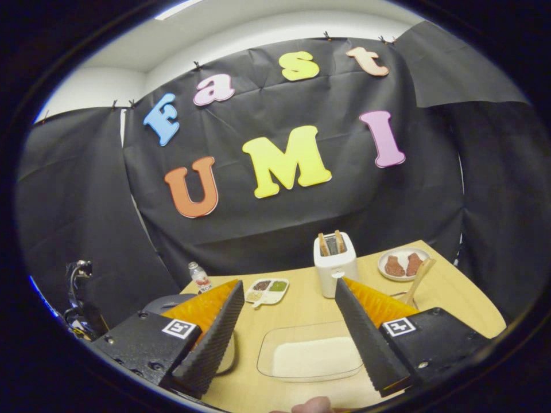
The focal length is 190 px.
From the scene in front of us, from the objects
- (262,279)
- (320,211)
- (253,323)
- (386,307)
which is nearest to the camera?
(386,307)

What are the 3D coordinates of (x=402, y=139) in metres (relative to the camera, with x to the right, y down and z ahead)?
(0.621, -0.389, 0.704)

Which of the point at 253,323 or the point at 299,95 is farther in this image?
the point at 299,95

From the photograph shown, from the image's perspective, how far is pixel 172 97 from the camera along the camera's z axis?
772 millimetres

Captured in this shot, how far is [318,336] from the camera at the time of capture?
0.358m

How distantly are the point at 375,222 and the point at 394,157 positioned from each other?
37.5cm

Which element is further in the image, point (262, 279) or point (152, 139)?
point (152, 139)

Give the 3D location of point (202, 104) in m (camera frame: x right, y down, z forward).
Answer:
(-0.407, -0.624, 0.801)

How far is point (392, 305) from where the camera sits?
0.262 feet

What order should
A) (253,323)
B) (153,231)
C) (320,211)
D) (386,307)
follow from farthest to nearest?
(153,231), (320,211), (253,323), (386,307)

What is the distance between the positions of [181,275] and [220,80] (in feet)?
4.387

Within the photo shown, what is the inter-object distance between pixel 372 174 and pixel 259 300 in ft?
2.545

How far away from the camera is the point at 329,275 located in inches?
19.10

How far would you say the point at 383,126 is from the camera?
2.345ft

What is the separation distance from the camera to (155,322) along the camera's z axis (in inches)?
2.36

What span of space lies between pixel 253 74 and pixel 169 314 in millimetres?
1122

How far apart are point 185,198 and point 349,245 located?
813mm

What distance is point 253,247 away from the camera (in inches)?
35.24

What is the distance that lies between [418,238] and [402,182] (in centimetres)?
36.3

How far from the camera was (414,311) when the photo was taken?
0.066 m

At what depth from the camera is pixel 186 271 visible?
38.58 inches

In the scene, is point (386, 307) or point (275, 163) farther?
point (275, 163)

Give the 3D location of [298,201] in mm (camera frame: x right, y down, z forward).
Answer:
(107, -26, 848)
